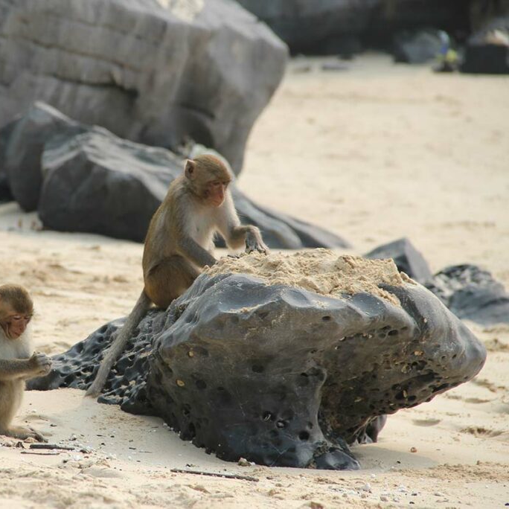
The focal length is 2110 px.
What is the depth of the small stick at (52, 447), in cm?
1041.4
